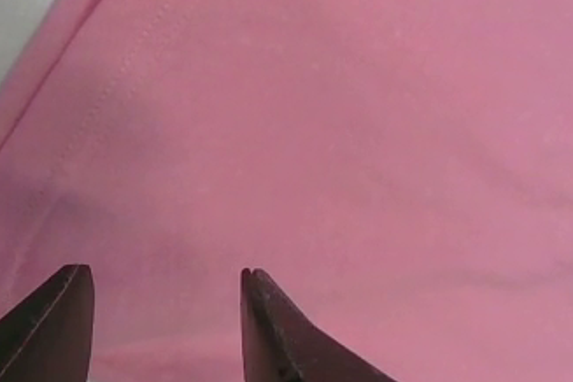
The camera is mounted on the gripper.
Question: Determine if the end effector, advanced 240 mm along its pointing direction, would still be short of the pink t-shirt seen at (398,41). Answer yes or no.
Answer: no

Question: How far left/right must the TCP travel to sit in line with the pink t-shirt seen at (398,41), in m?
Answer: right 0.072 m

